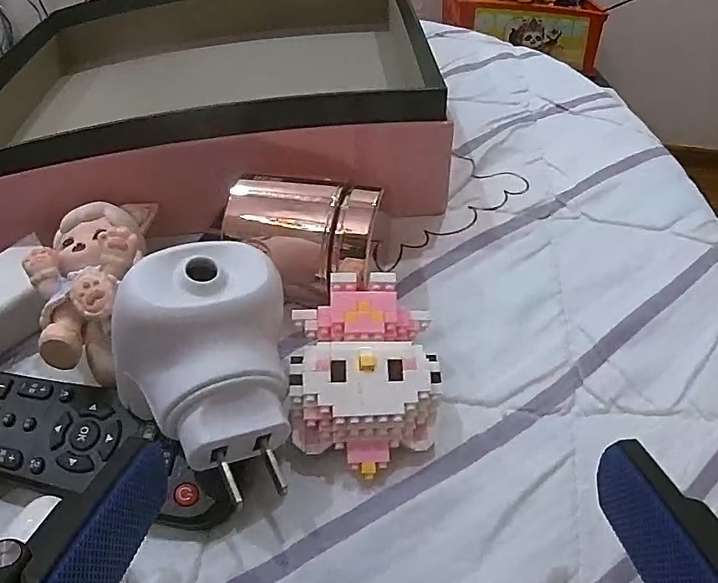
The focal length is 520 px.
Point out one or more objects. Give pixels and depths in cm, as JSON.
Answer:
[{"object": "plug adapter", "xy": [197, 337], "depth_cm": 12.3}, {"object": "tablecloth", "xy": [557, 311], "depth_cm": 18.0}]

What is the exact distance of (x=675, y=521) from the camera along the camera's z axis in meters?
0.070

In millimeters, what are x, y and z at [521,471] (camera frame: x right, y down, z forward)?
(48, 53, 141)

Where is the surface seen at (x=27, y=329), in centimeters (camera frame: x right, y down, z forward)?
(-13.9, 1.5, 18.4)

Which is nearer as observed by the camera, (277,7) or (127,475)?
(127,475)

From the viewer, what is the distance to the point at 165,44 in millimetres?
360

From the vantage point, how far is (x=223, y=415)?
12.3cm

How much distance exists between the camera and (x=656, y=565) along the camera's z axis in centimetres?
7.3

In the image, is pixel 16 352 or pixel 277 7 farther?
pixel 277 7

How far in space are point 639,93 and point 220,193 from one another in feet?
4.724

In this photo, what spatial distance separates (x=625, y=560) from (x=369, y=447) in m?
0.083

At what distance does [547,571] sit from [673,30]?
1475 millimetres

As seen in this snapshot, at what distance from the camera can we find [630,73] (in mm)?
1195

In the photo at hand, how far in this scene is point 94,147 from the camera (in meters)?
0.184

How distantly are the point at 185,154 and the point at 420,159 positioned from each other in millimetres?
93

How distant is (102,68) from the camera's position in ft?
1.152

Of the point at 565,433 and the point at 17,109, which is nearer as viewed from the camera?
the point at 565,433

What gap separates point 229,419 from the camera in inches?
4.85
